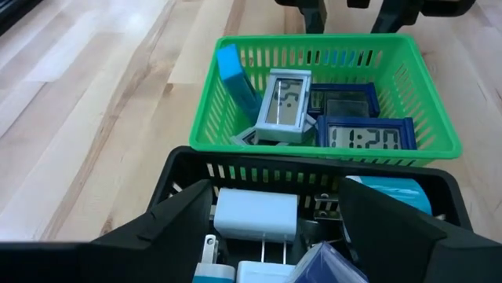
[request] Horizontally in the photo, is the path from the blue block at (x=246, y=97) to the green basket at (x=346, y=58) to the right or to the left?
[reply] right
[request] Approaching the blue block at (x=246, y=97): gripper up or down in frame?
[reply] up
